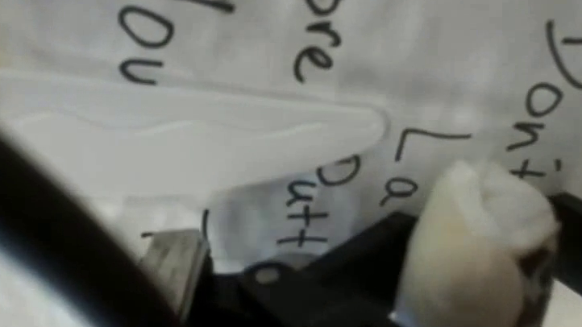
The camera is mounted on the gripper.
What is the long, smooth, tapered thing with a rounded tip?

A white plastic blade, possibly a knife

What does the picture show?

A white, flat, tapered plastic piece lies over white paper with dark handwriting, with black gripper parts and a whitish, rounded object in the foreground.

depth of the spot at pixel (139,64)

0.115 m.

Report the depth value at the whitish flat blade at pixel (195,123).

0.123 m.

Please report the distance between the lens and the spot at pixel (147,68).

0.116 m.

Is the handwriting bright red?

No, it's dark, close to black.

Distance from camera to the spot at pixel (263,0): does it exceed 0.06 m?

Yes.

